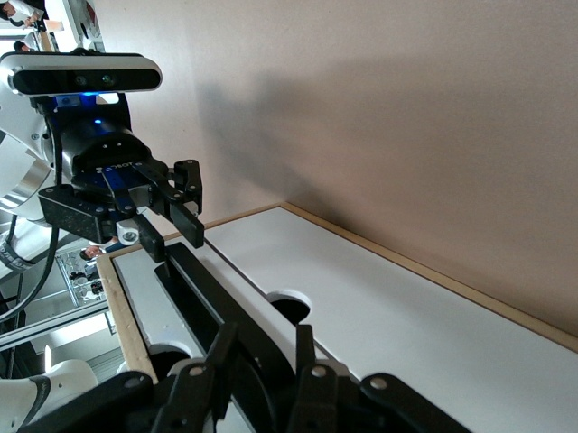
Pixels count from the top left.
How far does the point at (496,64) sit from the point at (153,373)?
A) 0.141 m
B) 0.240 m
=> B) 0.240 m
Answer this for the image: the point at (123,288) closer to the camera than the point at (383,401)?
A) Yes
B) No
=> B) No
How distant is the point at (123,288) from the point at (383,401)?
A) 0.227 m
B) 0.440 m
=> A) 0.227 m
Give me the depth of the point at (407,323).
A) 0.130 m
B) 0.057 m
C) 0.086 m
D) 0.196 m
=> D) 0.196 m
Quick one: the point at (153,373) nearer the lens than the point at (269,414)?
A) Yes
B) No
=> B) No
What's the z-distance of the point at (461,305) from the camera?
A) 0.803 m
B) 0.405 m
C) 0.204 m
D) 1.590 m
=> C) 0.204 m
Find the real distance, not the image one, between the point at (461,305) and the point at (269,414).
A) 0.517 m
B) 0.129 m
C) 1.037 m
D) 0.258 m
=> B) 0.129 m
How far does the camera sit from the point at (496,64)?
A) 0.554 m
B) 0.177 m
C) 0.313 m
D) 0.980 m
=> B) 0.177 m
